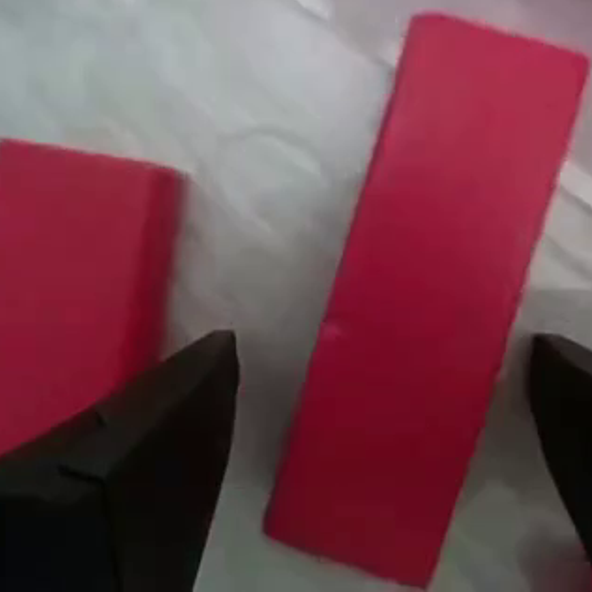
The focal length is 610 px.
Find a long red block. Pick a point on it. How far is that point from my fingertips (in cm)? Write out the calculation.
Where the fingertips would meet: pixel (392, 359), depth ≈ 10.9 cm
Long red block: pixel (433, 283), depth ≈ 9.5 cm
Forward = object depth − fingertip depth = 9.5 − 10.9 = -1.4 cm
Right of the fingertips ≈ 0.5 cm
Down from the fingertips ≈ -1.4 cm
Straight-line distance = √(forward² + right² + down²) = √((-1.4)² + 0.5² + (-1.4)²) = 2.0 cm
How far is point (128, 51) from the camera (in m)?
0.118
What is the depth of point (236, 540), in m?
0.117
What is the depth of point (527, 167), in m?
0.093
